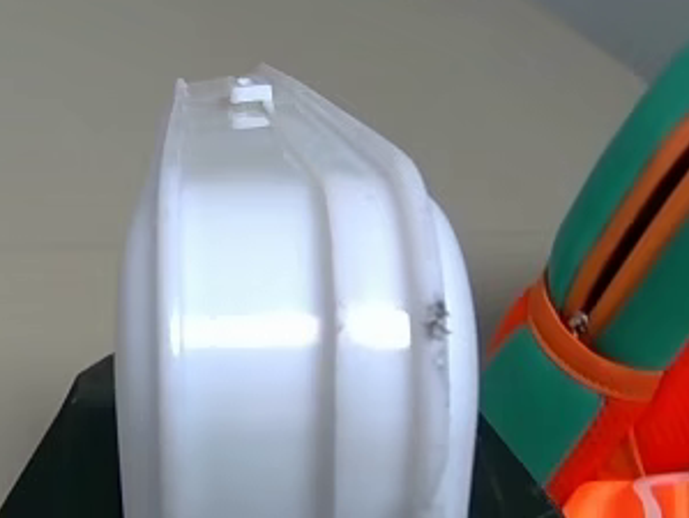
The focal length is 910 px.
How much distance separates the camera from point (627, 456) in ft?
1.20

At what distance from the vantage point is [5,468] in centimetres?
34.8

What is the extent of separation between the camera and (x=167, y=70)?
69.9 cm

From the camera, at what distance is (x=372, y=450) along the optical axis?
70 millimetres

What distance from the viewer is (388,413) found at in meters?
0.07

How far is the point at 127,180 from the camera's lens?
556 mm

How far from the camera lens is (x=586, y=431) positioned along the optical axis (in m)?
0.35

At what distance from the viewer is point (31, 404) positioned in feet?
1.25
